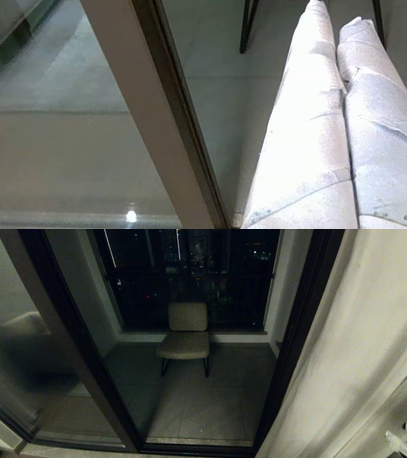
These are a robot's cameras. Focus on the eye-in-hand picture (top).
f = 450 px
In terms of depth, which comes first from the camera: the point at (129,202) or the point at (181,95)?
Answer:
point at (181,95)
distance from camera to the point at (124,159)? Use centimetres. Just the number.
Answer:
102
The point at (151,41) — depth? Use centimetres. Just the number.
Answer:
70
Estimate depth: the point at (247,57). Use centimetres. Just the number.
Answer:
172
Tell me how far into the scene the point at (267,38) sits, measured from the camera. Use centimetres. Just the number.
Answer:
176
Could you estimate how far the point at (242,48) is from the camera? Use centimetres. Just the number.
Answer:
174
